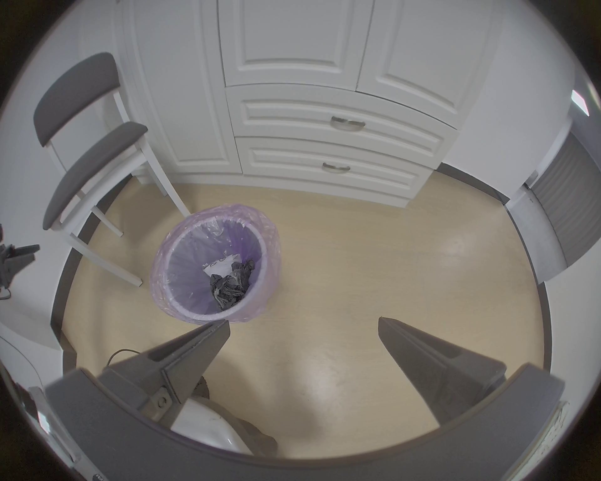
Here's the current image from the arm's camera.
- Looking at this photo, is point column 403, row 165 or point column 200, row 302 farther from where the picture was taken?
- point column 403, row 165
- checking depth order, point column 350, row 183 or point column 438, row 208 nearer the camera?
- point column 350, row 183
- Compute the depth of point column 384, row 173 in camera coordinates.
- approximately 57.7 cm
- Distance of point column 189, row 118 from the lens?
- approximately 44.6 cm
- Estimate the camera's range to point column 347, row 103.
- approximately 38.4 cm
